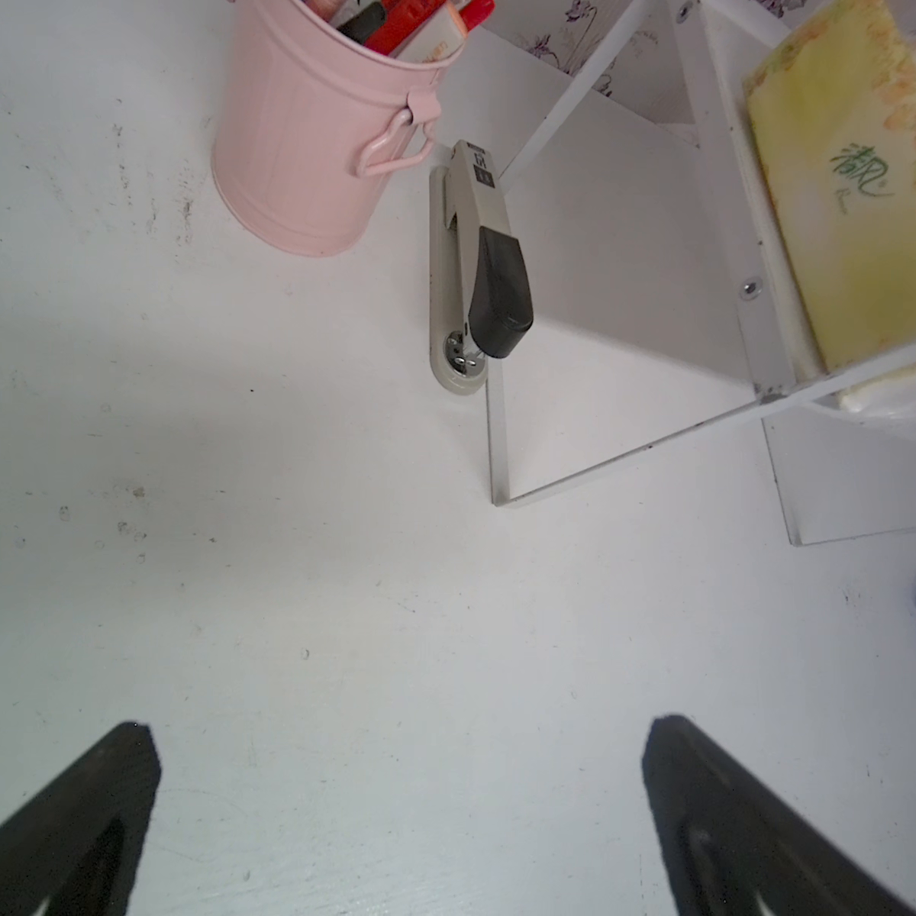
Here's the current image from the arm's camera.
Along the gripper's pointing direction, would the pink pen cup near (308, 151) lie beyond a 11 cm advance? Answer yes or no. Yes.
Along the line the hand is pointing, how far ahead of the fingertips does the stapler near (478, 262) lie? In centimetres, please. 23.1
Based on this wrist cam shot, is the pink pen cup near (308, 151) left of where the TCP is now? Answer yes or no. Yes.
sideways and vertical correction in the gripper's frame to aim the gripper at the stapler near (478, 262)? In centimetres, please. right: 4.0; up: 4.8
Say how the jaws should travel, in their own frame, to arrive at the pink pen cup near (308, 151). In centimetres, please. left: 4.3; up: 9.6; forward: 19.7
